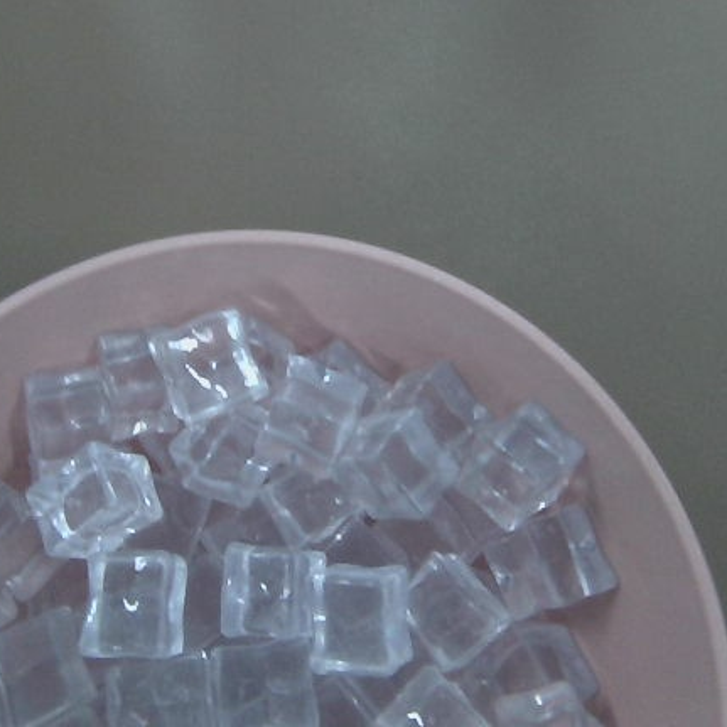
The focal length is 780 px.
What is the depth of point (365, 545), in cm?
21.1
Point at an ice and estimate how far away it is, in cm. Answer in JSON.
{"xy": [135, 587], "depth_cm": 19.5}
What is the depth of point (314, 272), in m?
0.20
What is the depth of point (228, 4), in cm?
35.6
